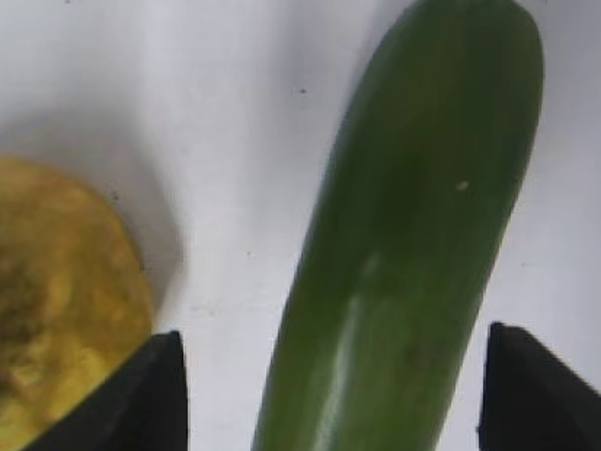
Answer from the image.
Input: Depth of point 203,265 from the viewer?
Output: roughly 19.6 cm
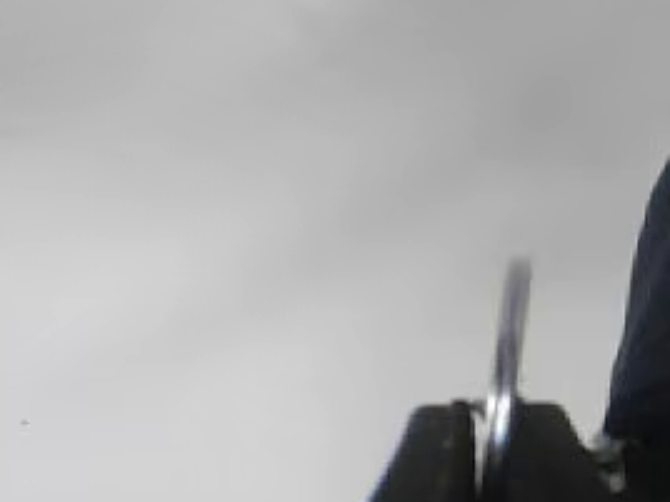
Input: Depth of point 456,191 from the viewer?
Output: roughly 36.8 cm
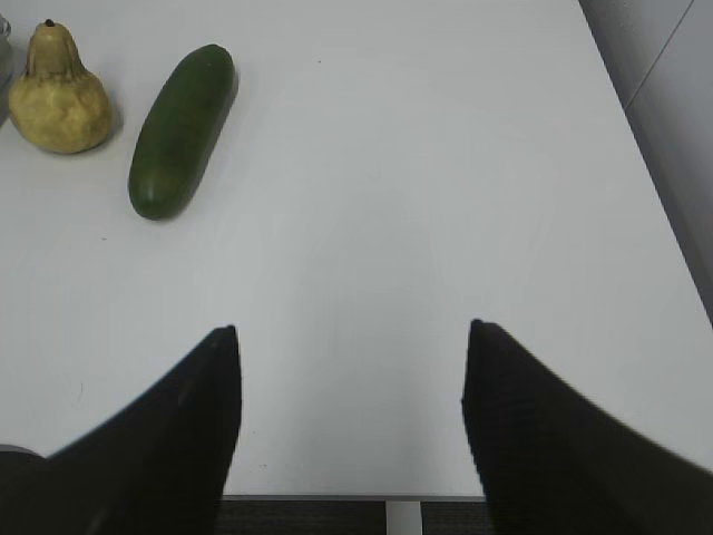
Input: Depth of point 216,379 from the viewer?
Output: roughly 9.8 cm
